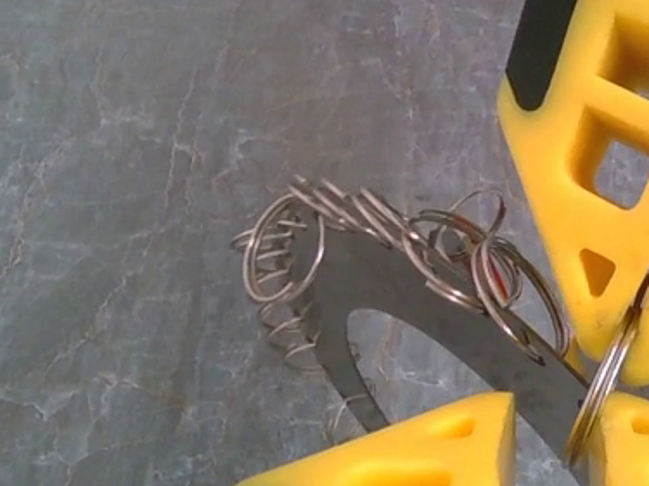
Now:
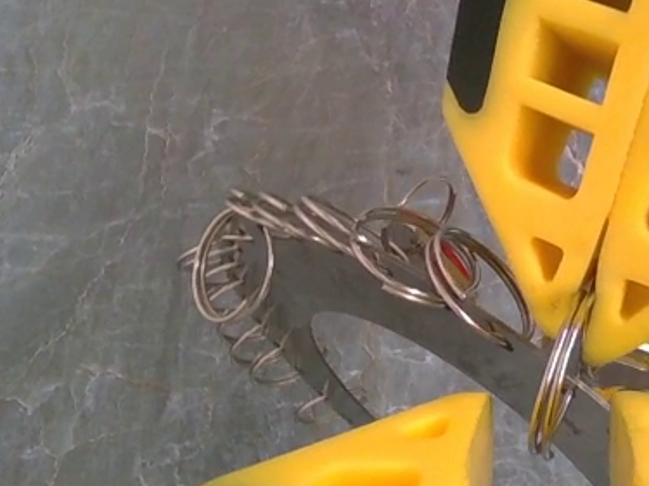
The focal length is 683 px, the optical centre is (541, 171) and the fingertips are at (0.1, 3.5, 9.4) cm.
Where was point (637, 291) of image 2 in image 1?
out of view
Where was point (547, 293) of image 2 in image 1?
[593, 308]
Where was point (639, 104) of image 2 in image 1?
out of view
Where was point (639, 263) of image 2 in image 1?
out of view
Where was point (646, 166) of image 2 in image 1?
out of view
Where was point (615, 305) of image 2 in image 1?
out of view
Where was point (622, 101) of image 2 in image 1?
out of view
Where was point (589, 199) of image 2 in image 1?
out of view
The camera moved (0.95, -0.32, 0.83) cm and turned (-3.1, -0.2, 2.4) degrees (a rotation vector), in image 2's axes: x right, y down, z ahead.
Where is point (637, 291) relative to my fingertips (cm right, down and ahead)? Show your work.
Match in image 1: out of view, so can't triangulate
Estimated depth ≈ 9.1 cm
Right of the camera = (x - centre x) · depth / focal length = (637 - 541) · 9.1 / 683 = 1.3 cm
Down from the camera = (y - centre y) · depth / focal length = (291 - 171) · 9.1 / 683 = 1.6 cm
Offset = (right, down, depth) - fingertips = (1.3, 1.6, 9.1) - (0.1, 3.5, 9.4) = (1.2, -1.9, -0.3) cm
If I closed now, would that point be between the fingertips? maybe
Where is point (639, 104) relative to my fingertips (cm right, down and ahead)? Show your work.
Match in image 1: out of view, so can't triangulate
Estimated depth ≈ 8.1 cm
Right of the camera = (x - centre x) · depth / focal length = (639 - 541) · 8.1 / 683 = 1.2 cm
Down from the camera = (y - centre y) · depth / focal length = (104 - 171) · 8.1 / 683 = -0.8 cm
Offset = (right, down, depth) - fingertips = (1.2, -0.8, 8.1) - (0.1, 3.5, 9.4) = (1.1, -4.3, -1.3) cm
If I closed now, would that point be between the fingertips? no
